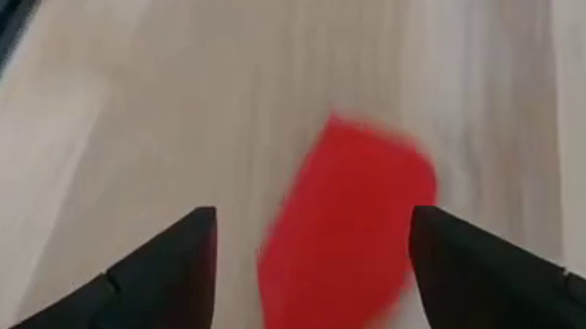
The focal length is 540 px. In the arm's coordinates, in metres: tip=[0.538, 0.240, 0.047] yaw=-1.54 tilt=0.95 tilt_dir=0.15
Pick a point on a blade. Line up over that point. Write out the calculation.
Blade: at (349, 232)
Where the gripper would land: (322, 277)
Gap right in the image ~ 0.008 m
Gap up in the image ~ 0.011 m
Image right, in the arm's axes = (cos(yaw), sin(yaw)) = (cos(-1.54), sin(-1.54)) = (0.031, -1.000)
Image up, in the arm's axes = (-sin(yaw), cos(yaw)) = (1.000, 0.031)
Move = gap right * image right + gap up * image up = 0.008 * (0.031, -1.000) + 0.011 * (1.000, 0.031) = (0.011, -0.008) m
Target = tip + move = (0.538, 0.240) + (0.011, -0.008) = (0.549, 0.232) m
Length of the move = sqrt(0.011**2 + (-0.008)**2) = 0.014 m
Lined up already (within 0.02 m)? 0.014 < 0.02, so yes
